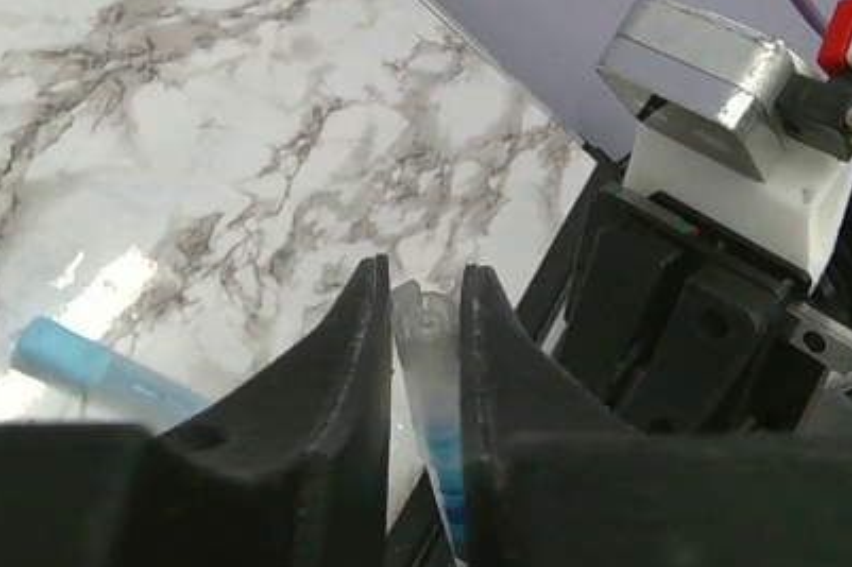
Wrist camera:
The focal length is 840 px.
How far would the fingers have to move in a straight line to touch the light blue marker at pixel (103, 374) in m? Digits only. Answer: 0.362
